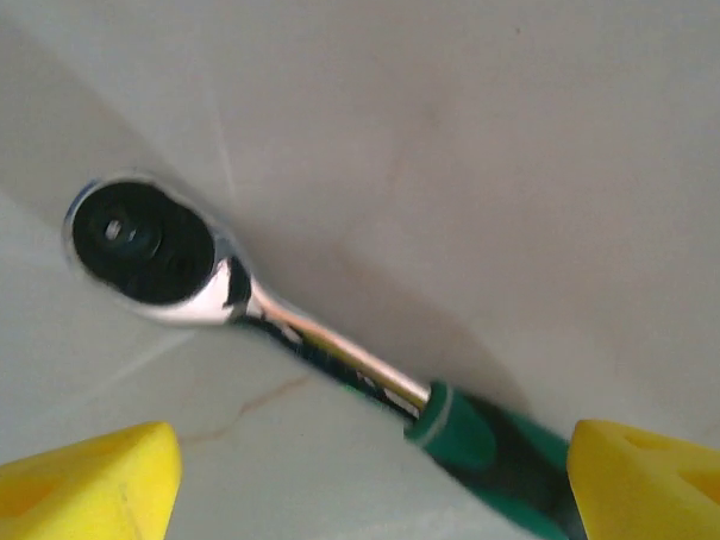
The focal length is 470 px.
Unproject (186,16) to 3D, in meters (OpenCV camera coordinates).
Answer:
(-0.039, -0.057, 0.105)

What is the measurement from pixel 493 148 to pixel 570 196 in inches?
0.95

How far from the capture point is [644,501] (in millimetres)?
69

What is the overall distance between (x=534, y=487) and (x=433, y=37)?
0.109 m

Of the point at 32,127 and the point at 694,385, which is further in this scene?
the point at 694,385

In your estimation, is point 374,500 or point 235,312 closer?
point 235,312

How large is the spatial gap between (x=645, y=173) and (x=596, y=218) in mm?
18

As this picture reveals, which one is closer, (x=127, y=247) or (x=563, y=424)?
(x=127, y=247)

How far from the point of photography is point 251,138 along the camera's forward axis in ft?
0.357

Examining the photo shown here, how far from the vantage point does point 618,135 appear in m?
0.118

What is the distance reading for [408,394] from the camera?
0.368 ft

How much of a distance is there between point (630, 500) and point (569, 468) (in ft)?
0.072

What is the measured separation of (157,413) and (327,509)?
0.049 metres

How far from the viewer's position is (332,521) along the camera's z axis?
12.0 centimetres

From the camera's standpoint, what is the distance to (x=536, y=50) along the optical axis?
11.4 centimetres

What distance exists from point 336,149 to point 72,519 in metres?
0.086

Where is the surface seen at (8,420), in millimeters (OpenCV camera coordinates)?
(-82, 35, 109)

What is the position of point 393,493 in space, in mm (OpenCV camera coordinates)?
(9, 58, 121)

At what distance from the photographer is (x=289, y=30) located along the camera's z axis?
108 millimetres

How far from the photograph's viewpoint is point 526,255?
119 mm

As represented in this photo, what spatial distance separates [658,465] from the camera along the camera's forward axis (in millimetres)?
70
